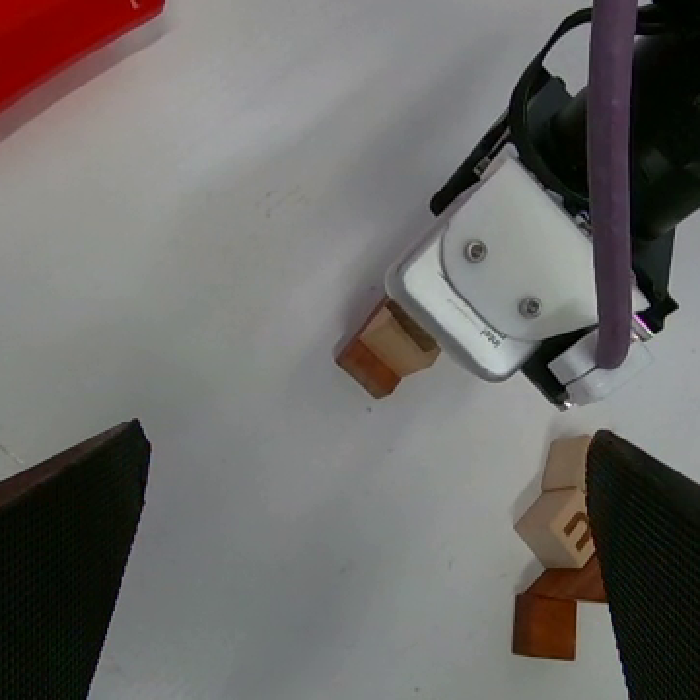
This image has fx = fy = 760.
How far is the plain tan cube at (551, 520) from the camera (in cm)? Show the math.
Physical size ≈ 3.9 cm
Edges: (546, 492), (560, 567)
Size in pixels = sqrt((560 - 546)^2 + (567 - 492)^2) = 76 px
Distance = focal length * physical size / size in pixels = 760 * 3.9 / 76 = 39.0 cm
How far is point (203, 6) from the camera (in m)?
0.392
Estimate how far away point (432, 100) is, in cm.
45.0
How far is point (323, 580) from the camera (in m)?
0.350
